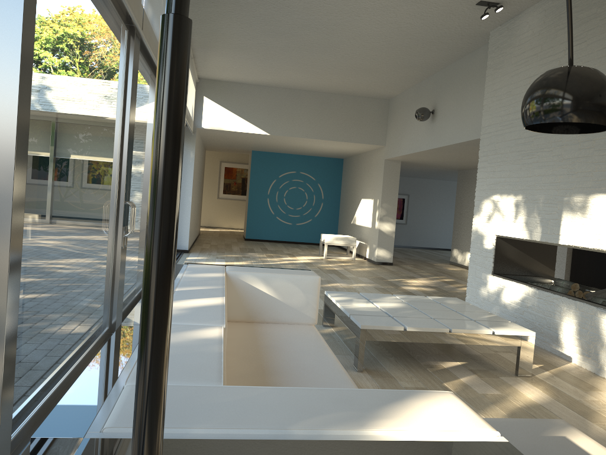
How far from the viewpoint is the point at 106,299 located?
3.28m

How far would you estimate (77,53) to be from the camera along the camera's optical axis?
230cm

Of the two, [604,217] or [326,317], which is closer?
[604,217]

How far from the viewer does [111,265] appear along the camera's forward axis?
3366 millimetres

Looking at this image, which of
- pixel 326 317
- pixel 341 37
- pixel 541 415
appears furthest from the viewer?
pixel 341 37

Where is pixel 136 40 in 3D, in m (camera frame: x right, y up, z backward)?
(-1.09, 1.18, -3.43)

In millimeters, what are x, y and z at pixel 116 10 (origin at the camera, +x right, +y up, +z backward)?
(-1053, 1185, -2959)

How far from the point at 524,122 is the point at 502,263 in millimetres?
3862

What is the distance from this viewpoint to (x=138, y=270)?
450 centimetres

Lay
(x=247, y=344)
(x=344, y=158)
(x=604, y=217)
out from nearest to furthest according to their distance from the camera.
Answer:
(x=247, y=344) < (x=604, y=217) < (x=344, y=158)

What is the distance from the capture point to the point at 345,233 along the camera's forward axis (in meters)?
12.3

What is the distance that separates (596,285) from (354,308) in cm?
524

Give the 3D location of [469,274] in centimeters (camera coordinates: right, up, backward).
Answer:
(182, -59, -573)

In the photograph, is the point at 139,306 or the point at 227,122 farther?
the point at 227,122

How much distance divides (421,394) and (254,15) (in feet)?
17.5

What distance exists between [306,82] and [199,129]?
2.11 m

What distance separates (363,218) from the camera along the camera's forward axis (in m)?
10.9

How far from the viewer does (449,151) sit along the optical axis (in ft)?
25.2

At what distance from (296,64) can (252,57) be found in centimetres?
66

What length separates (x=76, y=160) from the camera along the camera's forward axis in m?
2.40

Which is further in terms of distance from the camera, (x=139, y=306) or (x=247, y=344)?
(x=247, y=344)

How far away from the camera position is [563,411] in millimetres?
2963

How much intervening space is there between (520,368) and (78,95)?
316cm
